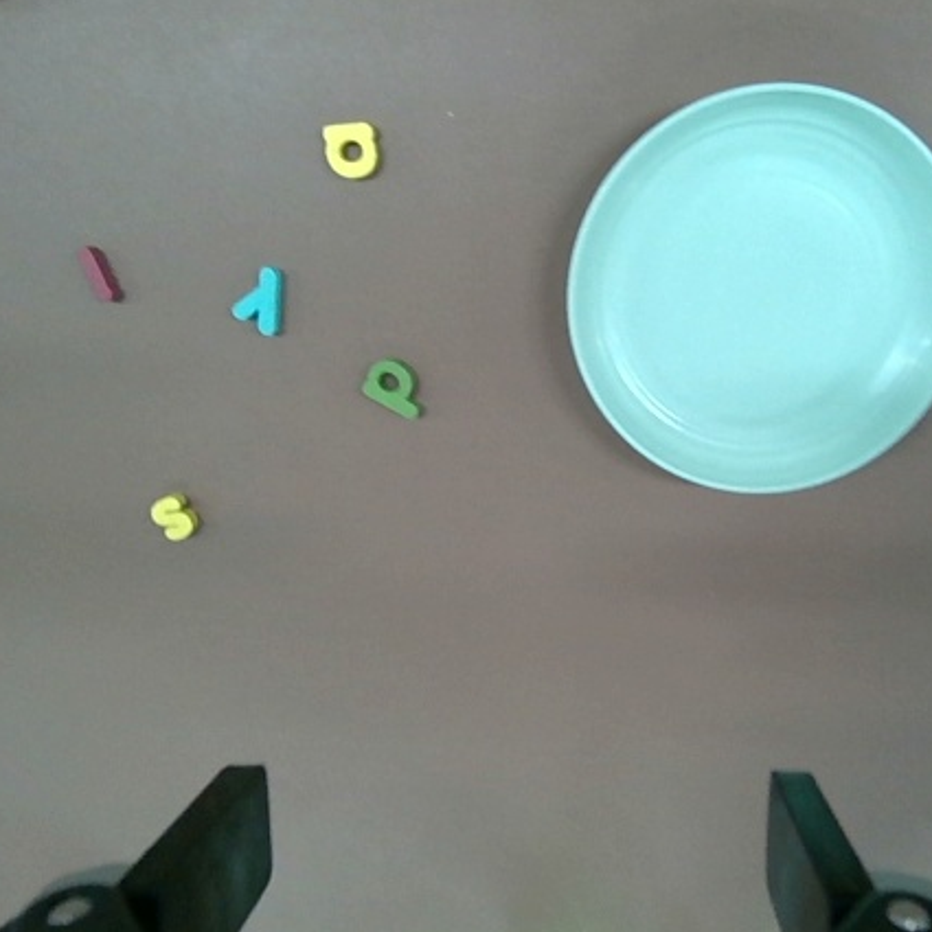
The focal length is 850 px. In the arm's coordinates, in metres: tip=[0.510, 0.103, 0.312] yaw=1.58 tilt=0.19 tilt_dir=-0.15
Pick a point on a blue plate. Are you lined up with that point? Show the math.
Blue plate: pixel (775, 275)
Going straight down, the gripper lands at: (573, 416)
Offset right in the image ≈ 0.106 m
Offset up in the image ≈ 0.075 m
Image right, in the arm's axes = (cos(yaw), sin(yaw)) = (cos(1.58), sin(1.58)) = (-0.009, 1.000)
Image up, in the arm's axes = (-sin(yaw), cos(yaw)) = (-1.000, -0.009)
Move = offset right × image right + offset up × image up = 0.106 × (-0.009, 1.000) + 0.075 × (-1.000, -0.009) = (-0.076, 0.105) m
New position = tip + move = (0.510, 0.103) + (-0.076, 0.105) = (0.434, 0.208) m
Distance to move = √((-0.076)² + 0.105²) = 0.130 m
Lined up (within 0.02 m)? 0.130 ≥ 0.02, so no
